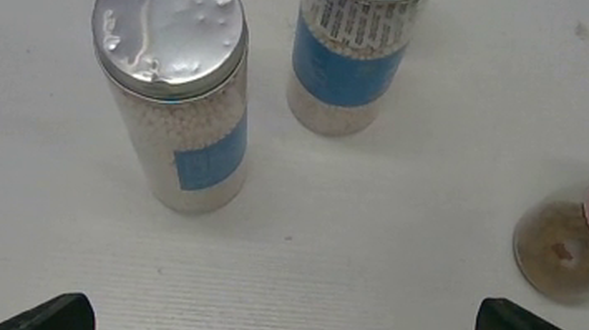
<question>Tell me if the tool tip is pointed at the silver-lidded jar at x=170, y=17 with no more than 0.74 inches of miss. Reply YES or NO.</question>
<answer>NO</answer>
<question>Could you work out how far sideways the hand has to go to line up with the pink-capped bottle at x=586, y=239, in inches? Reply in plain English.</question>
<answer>To line the gripper up with the pink-capped bottle at x=586, y=239, it needs to move 5.7 inches right.</answer>
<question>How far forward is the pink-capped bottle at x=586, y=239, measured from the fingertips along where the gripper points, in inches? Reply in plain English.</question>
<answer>Looking down the gripper's axis, the fingertips are behind the pink-capped bottle at x=586, y=239 by 4.8 inches.</answer>
